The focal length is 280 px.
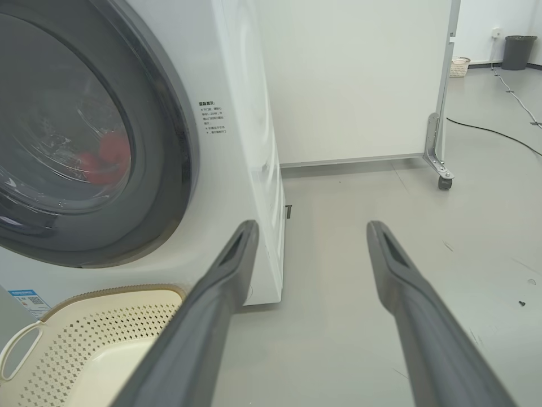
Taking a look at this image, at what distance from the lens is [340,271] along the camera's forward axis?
28.01 inches

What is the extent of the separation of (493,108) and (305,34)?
1.42 m

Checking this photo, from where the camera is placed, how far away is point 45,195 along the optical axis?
0.51m

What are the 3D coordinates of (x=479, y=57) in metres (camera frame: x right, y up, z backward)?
(1.917, 1.357, -2.435)

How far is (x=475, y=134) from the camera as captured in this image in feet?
4.29

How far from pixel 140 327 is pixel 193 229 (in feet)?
0.92

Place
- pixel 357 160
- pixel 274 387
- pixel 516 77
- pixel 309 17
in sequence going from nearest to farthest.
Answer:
pixel 274 387 < pixel 309 17 < pixel 357 160 < pixel 516 77

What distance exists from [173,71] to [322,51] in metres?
0.66

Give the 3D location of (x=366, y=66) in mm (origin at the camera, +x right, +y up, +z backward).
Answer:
(304, 437, -891)

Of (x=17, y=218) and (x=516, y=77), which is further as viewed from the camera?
(x=516, y=77)

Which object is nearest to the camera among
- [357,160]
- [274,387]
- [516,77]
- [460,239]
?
[274,387]

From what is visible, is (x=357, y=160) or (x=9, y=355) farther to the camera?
(x=357, y=160)

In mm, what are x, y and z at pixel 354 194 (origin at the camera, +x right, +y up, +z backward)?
(303, 36, -1007)

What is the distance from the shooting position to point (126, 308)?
58.5cm

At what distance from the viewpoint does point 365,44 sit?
2.815ft

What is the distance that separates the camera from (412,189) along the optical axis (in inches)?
38.75

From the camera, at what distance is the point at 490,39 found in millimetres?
2348

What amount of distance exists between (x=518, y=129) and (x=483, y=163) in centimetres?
48.0

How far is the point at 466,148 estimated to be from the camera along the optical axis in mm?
1188

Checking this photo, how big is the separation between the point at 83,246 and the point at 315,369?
464 mm

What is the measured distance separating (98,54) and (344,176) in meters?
0.94

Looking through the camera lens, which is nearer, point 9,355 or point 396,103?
point 9,355

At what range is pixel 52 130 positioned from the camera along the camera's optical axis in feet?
1.67
